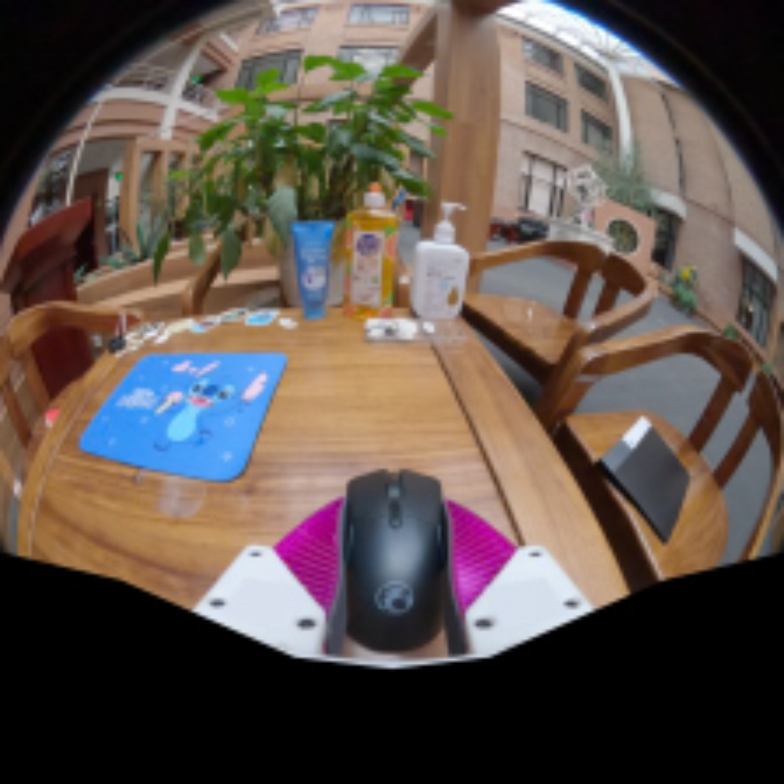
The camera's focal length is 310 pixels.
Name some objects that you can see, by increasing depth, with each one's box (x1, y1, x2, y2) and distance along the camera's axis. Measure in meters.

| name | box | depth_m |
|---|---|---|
| blue mouse pad | [80, 354, 287, 480] | 0.272 |
| yellow liquid bottle | [343, 182, 399, 318] | 0.403 |
| blue squeeze tube | [290, 220, 336, 318] | 0.416 |
| white pump bottle | [410, 203, 469, 318] | 0.452 |
| wooden chair | [462, 242, 658, 385] | 0.876 |
| wooden chair | [182, 245, 280, 315] | 1.454 |

